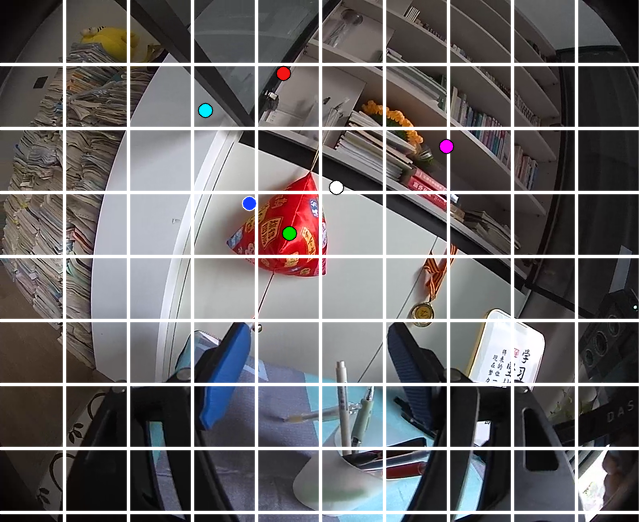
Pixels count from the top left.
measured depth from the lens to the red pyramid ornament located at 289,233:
35.5 centimetres
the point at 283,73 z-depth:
42.2 centimetres
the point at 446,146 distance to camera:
67.4 centimetres
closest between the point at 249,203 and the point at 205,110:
The point at 205,110
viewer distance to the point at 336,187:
50.2 centimetres
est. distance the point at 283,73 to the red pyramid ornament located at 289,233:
38.3 centimetres
